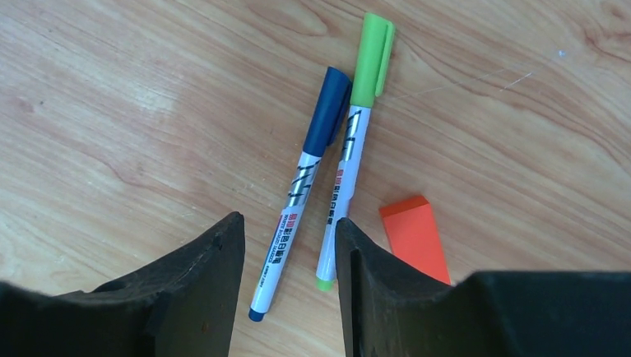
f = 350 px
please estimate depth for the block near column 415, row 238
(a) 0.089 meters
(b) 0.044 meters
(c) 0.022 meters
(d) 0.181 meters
d
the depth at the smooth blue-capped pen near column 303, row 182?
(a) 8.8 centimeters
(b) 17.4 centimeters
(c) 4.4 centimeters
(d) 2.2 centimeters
b
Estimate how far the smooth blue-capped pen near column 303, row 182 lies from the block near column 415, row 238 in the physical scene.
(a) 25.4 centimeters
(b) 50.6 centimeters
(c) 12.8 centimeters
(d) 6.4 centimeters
d
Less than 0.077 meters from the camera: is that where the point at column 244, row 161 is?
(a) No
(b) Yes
a
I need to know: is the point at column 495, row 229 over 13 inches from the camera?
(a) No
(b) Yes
a
